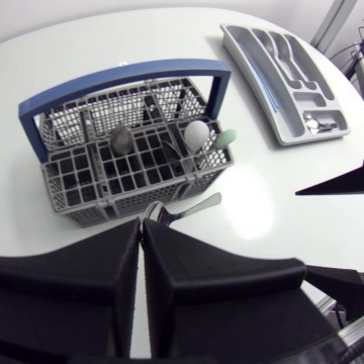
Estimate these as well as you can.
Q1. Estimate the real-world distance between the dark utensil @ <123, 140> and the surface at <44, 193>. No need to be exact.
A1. 20cm

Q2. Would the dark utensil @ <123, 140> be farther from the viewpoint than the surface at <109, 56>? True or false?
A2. false

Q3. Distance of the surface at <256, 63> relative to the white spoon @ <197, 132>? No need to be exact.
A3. 42cm

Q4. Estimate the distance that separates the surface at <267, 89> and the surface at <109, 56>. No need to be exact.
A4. 39cm

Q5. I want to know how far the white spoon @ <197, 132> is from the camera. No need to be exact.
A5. 25cm

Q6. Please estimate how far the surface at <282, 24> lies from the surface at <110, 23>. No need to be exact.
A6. 81cm

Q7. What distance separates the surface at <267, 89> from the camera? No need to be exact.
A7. 50cm

